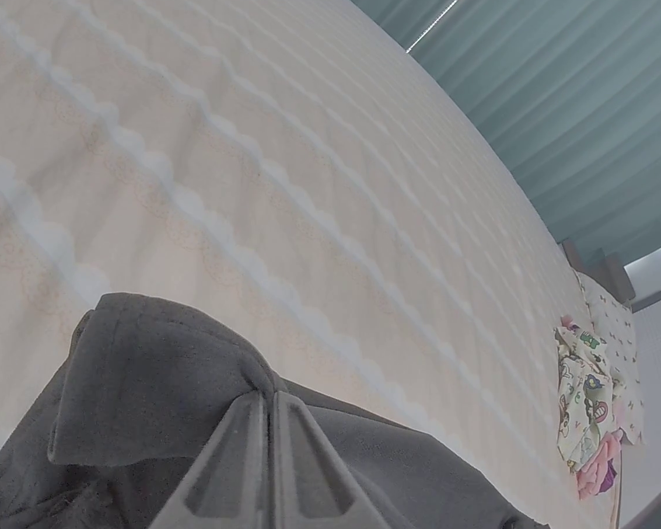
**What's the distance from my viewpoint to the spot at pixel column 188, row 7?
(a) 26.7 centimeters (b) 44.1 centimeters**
a

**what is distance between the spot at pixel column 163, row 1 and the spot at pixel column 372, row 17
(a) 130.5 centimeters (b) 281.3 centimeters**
a

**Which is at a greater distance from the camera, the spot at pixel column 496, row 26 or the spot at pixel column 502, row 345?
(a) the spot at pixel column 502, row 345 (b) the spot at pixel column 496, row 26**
b

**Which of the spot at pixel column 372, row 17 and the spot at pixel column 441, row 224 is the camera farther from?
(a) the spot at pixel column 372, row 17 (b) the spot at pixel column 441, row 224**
a

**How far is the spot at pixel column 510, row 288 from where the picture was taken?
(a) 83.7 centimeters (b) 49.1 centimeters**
b

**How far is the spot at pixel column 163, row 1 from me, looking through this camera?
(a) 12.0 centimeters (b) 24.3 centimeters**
b

